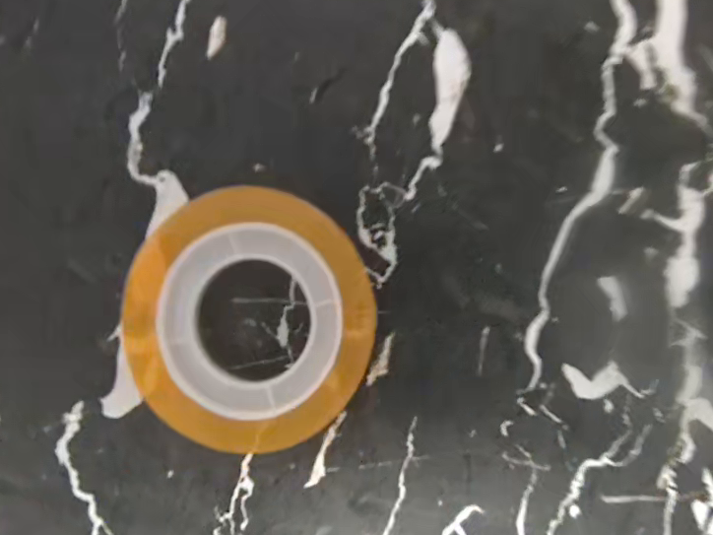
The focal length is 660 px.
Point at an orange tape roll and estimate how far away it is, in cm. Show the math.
Location: (235, 416)
Opposite edges: (123, 319), (375, 319)
Size in pixels = 375 − 123 = 252 px
Real size ≈ 5.6 cm
Distance from the camera = focal length × real size / size in pixels = 660 × 5.6 / 252 = 14.7 cm
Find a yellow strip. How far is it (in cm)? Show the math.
Location: (235, 206)
Opposite edges: (123, 319), (375, 319)
Size in pixels = 375 − 123 = 252 px
Real size ≈ 5.6 cm
Distance from the camera = focal length × real size / size in pixels = 660 × 5.6 / 252 = 14.7 cm
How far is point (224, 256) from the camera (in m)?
0.150
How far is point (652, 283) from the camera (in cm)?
16.8
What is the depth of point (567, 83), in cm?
16.4
